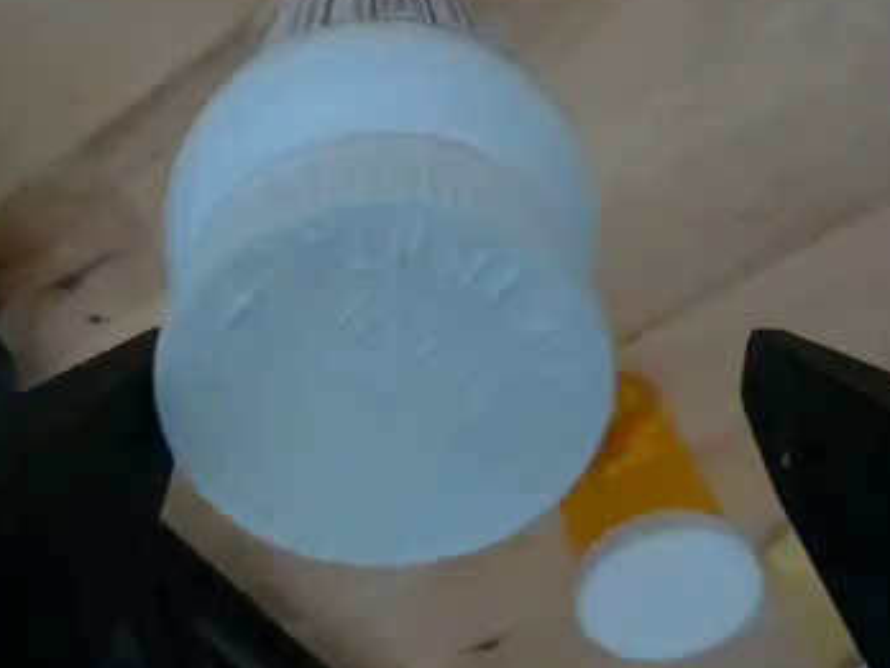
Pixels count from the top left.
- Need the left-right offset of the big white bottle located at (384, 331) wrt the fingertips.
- 1.2 cm left
